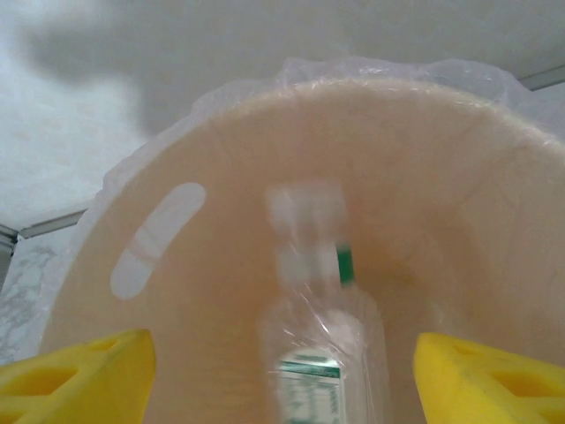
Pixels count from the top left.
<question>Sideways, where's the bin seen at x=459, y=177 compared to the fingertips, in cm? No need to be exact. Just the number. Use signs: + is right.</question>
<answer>+10</answer>
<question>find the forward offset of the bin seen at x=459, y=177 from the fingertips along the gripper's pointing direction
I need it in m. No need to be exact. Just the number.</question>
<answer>0.11</answer>
